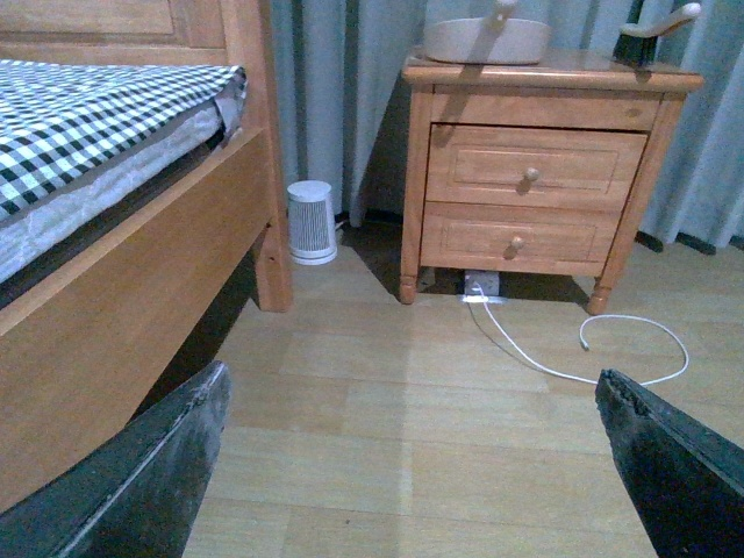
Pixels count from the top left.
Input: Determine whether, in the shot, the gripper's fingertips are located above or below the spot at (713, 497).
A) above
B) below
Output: A) above
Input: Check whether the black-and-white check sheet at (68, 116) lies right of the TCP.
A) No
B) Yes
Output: A) No
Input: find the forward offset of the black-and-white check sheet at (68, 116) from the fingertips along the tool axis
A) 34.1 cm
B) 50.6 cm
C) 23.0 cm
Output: A) 34.1 cm
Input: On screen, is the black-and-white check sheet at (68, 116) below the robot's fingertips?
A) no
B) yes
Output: A) no
